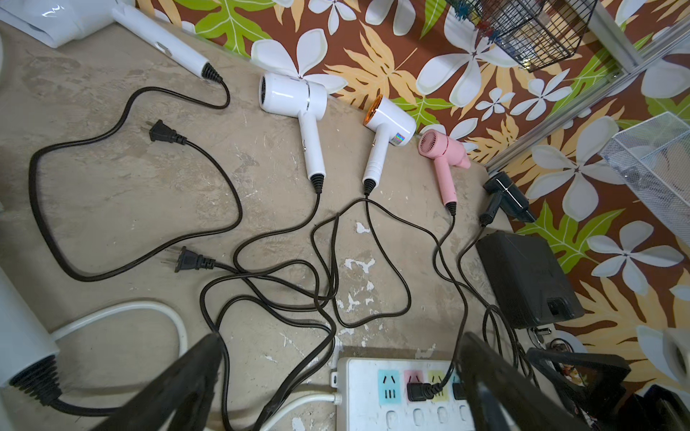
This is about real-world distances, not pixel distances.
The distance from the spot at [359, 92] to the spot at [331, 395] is 611 mm.
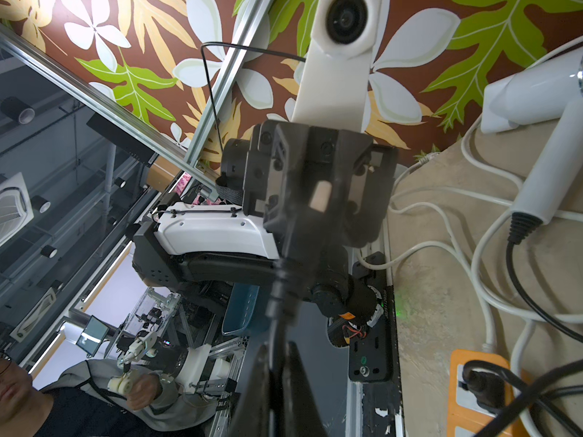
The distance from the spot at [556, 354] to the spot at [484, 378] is 72 mm.
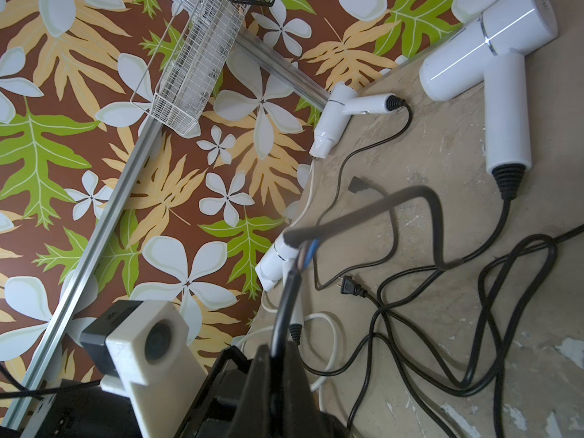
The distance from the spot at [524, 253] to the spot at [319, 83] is 634 mm.
